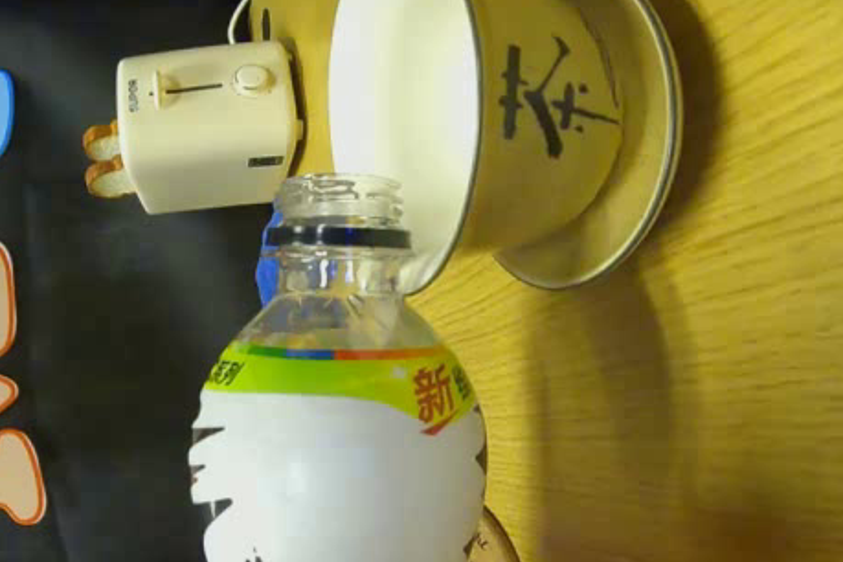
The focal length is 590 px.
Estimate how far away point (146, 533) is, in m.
0.63
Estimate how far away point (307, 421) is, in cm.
9.2
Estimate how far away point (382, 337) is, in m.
0.10
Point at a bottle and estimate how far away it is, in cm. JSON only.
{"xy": [340, 421], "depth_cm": 9.1}
